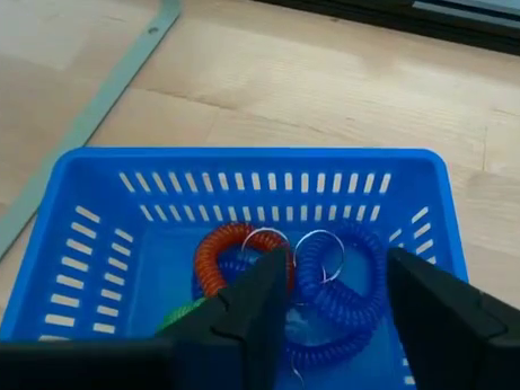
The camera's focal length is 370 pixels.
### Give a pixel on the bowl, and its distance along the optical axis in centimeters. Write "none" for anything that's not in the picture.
none

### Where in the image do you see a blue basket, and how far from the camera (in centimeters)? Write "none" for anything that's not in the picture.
(105, 244), 16 centimetres

